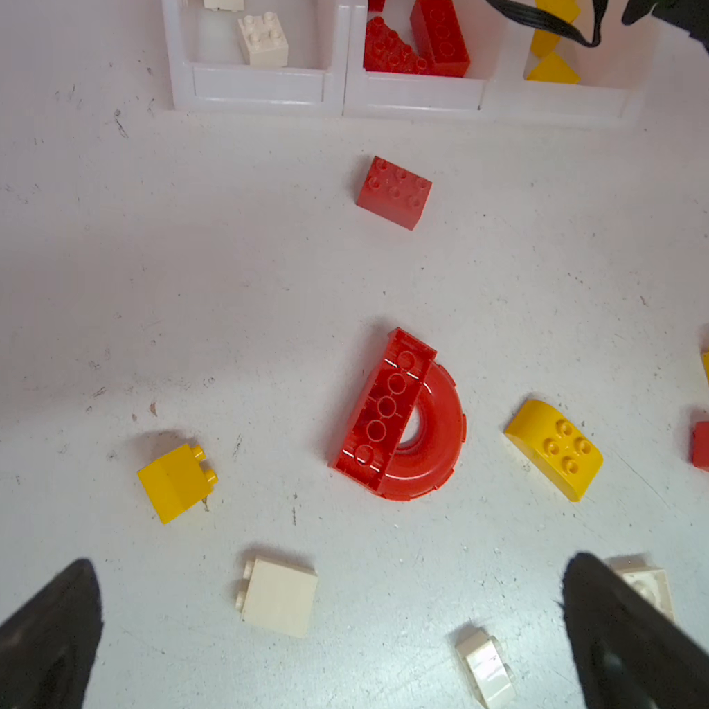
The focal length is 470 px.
the white lego near (278, 596) width (real) (cm) ... 4
the white lego near (278, 596) depth (cm) ... 27
